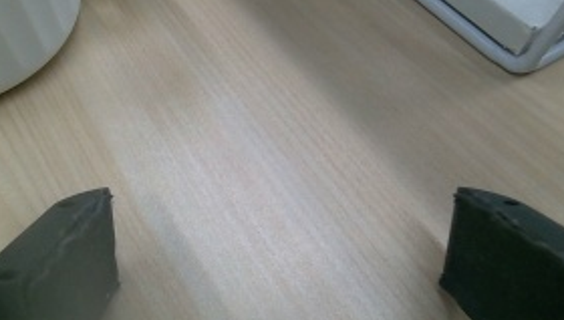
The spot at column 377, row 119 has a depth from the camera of 12.9 centimetres.
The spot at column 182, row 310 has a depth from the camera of 9.5 centimetres.
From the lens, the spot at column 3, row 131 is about 11.8 centimetres away.
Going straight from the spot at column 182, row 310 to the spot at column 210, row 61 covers 7.7 centimetres.
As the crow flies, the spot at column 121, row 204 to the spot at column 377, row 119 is 7.4 centimetres.
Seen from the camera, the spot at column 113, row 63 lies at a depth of 13.4 centimetres.
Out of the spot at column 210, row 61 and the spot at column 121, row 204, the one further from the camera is the spot at column 210, row 61.
